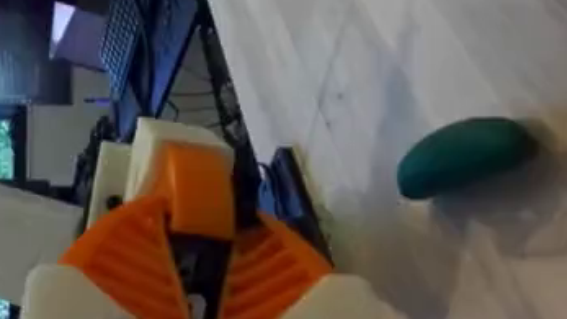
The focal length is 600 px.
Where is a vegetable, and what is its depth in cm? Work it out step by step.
Location: (464, 154)
Opposite edges: (449, 125), (476, 183)
Size in the image = √((476 - 449)² + (183 - 125)²) = 64 px
Physical size ≈ 3.0 cm
Distance = focal length · physical size / size in the image = 600 · 3.0 / 64 = 28.1 cm
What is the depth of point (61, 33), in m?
1.891
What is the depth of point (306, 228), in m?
0.480
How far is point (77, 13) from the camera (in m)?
1.817
